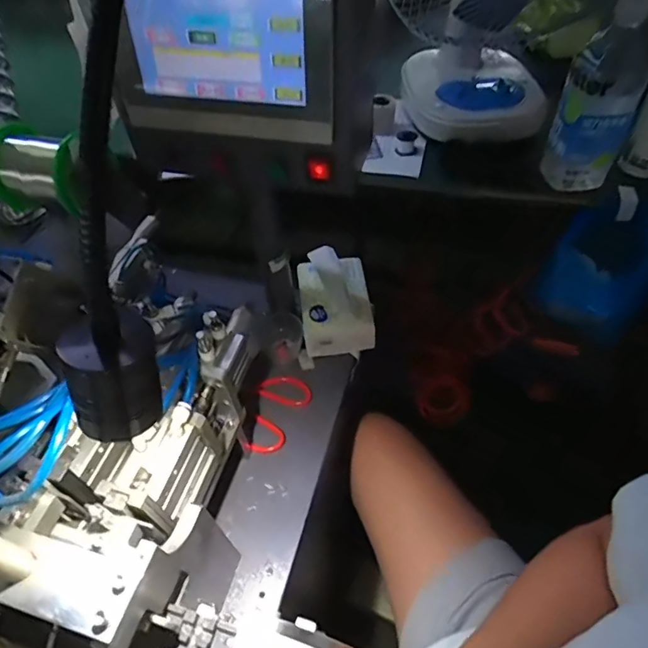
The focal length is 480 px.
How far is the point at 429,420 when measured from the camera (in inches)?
47.61

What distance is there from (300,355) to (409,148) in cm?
33.3

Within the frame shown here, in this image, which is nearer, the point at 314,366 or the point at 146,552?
the point at 146,552

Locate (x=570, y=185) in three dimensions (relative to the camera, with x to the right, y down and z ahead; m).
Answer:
(0.313, -0.175, 0.615)

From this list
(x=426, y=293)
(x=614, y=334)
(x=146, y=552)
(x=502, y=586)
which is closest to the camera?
(x=146, y=552)

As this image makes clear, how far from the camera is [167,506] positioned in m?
0.403

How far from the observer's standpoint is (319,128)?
416 mm

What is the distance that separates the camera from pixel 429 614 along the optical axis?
53.2 centimetres

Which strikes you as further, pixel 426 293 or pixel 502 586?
pixel 426 293

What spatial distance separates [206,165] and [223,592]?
42.1 centimetres

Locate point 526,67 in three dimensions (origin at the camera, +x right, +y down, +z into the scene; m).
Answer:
(0.315, -0.397, 0.750)

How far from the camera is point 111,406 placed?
0.758ft

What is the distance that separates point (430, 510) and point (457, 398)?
62.2cm

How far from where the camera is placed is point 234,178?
496 mm

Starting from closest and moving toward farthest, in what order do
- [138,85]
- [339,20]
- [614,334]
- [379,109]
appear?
1. [339,20]
2. [138,85]
3. [379,109]
4. [614,334]

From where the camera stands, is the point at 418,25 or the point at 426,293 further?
the point at 426,293

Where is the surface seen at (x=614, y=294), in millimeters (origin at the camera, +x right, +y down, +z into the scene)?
(452, -46, 753)

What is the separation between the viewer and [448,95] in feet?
2.315

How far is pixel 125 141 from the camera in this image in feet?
1.637

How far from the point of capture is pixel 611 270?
0.709 metres

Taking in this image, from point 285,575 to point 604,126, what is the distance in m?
0.603

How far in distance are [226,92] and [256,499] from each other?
41.6 centimetres

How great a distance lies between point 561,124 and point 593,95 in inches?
2.41
